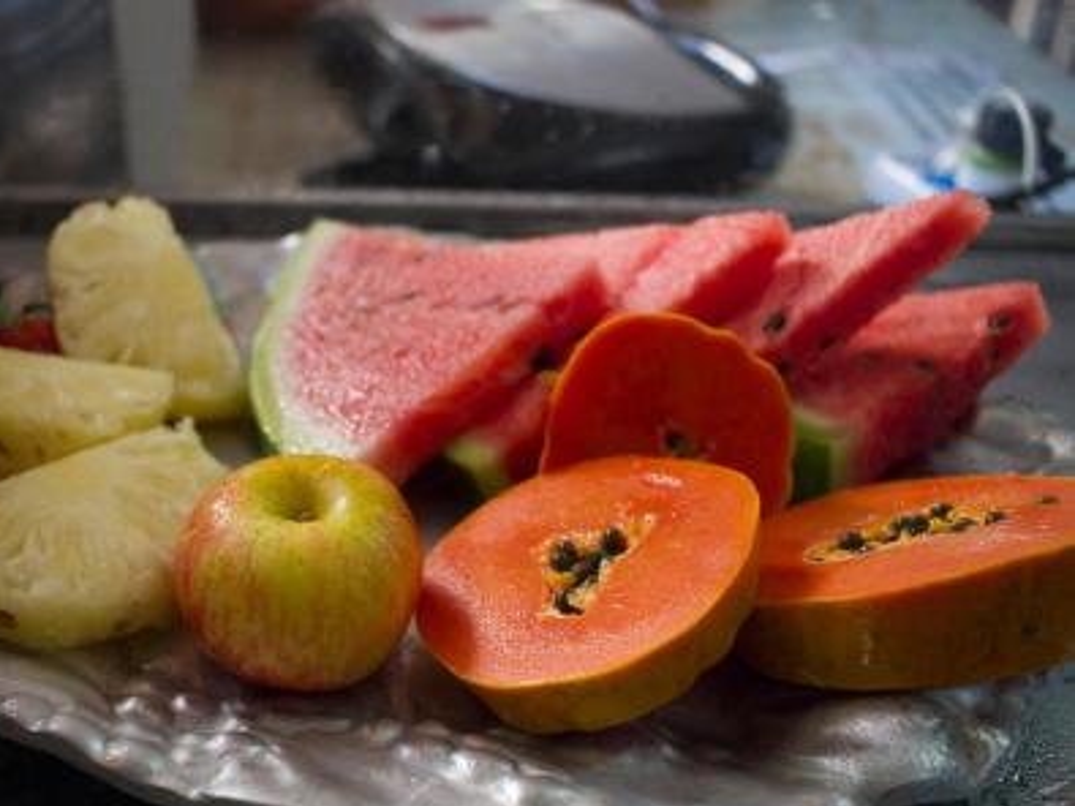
which one closer to camera, the pineapple wedge at [58, 545] or the watermelon slice at [406, 339]? Tell me briefly.
The pineapple wedge is closest.
What is the longest dimension of the watermelon slice at [406, 339]? Report lengths in m. Tell me briefly.
Roughly 0.131 m at its longest.
What's the actual width across the halved papaya at [594, 589]? Report lengths in m. Tell me briefly.
Maybe 0.100 m.
Before I do anything, I need to know how wide the red apple is. Report lengths in m. Tell me briefly.
About 0.071 m.
Let me know the depth of the red apple. Report lengths in m. Tell me briefly.
About 0.566 m.
